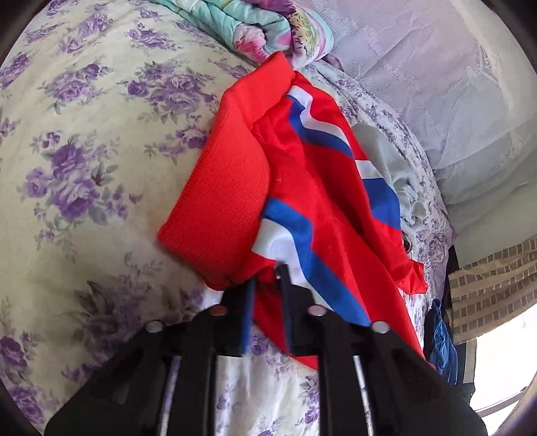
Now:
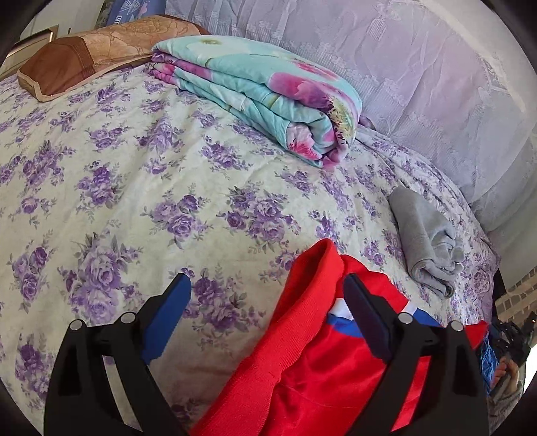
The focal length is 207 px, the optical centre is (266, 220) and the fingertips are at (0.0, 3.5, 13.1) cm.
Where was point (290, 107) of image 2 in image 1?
[245, 9]
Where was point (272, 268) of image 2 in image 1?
[167, 141]
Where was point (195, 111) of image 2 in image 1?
[138, 7]
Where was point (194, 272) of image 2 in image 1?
[60, 137]
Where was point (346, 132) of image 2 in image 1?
[306, 38]
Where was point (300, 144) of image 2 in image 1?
[249, 41]
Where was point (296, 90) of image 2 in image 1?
out of view
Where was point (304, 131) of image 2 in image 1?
[256, 30]
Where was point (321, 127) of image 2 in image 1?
[276, 29]
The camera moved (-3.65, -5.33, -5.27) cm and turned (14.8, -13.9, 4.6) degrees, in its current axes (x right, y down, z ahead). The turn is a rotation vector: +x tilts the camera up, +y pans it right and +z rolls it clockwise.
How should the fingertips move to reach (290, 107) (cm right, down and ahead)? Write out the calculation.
Match in image 1: (245, 9)
Lens distortion: too large to triangulate
Depth ≈ 27.9 cm
Right of the camera ≈ 3.7 cm
Down from the camera ≈ -17.2 cm
From the fingertips = (right, down, depth) - fingertips = (3.7, -17.2, 27.9) - (0.0, 3.5, 13.1) = (3.7, -20.7, 14.8) cm
Between the fingers? no
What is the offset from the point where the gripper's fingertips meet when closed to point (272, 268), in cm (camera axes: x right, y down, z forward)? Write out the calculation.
Match in image 1: (167, 141)
Lens distortion: too large to triangulate
Depth ≈ 17.3 cm
Right of the camera = (x - centre x) * depth / focal length = (272 - 266) * 17.3 / 207 = 0.5 cm
Down from the camera = (y - centre y) * depth / focal length = (268 - 220) * 17.3 / 207 = 4.0 cm
From the fingertips = (right, down, depth) - fingertips = (0.5, 4.0, 17.3) - (0.0, 3.5, 13.1) = (0.5, 0.5, 4.2) cm
Between the fingers? no
